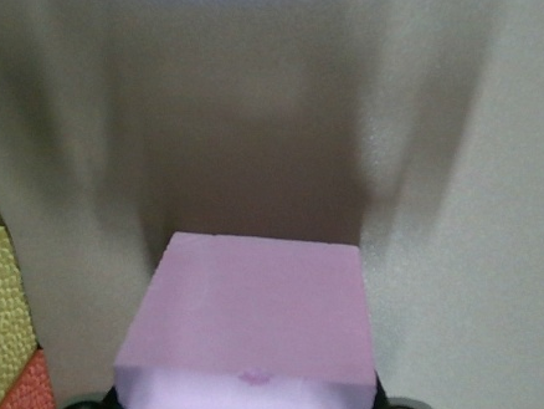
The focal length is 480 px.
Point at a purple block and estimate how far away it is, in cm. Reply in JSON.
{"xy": [247, 376], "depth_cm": 10.7}
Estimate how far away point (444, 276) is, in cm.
16.3
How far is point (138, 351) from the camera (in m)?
0.112
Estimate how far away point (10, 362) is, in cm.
17.1
